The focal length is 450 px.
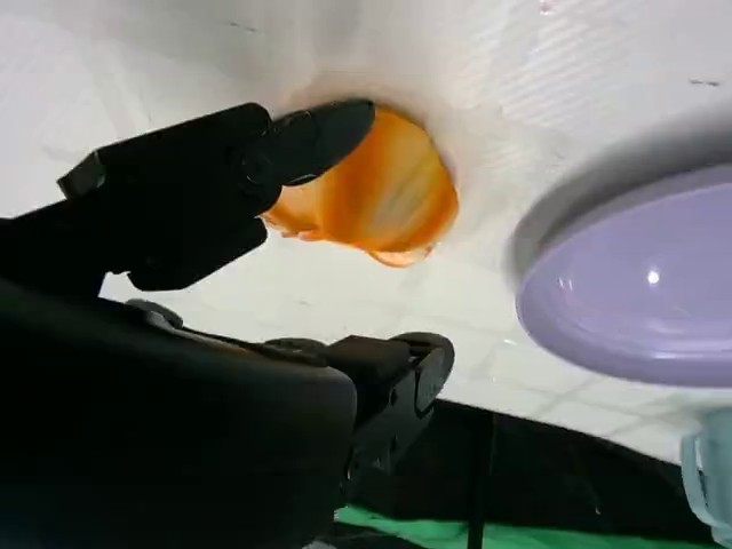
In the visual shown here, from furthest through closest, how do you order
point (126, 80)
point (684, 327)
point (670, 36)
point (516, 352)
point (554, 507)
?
1. point (554, 507)
2. point (516, 352)
3. point (684, 327)
4. point (126, 80)
5. point (670, 36)

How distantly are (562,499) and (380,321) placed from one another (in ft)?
2.059

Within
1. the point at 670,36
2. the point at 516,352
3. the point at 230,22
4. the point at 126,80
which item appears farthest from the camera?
the point at 516,352

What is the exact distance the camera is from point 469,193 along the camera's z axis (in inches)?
8.81

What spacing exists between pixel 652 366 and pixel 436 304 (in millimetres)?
146

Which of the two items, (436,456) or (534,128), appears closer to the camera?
(534,128)

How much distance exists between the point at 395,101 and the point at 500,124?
0.045 metres

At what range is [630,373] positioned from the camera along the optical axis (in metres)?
0.293

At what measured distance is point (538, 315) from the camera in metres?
0.266

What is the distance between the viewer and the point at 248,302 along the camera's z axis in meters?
0.383

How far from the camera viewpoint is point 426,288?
1.002 feet

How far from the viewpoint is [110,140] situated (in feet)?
0.806

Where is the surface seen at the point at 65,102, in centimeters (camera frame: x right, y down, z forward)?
(-15.5, -9.2, 22.9)

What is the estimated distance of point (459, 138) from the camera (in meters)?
0.197

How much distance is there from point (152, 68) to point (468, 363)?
1.031 ft

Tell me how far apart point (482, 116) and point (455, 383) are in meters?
0.306

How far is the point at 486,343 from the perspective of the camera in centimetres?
35.3

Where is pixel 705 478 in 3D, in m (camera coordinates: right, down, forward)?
(0.265, 0.156, 0.347)

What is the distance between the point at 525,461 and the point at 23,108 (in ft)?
2.693

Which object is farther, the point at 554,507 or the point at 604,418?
the point at 554,507

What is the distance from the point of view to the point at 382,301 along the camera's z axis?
331mm

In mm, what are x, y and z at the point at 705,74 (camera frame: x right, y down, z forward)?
(117, -71, 154)

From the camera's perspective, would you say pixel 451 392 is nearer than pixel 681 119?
No
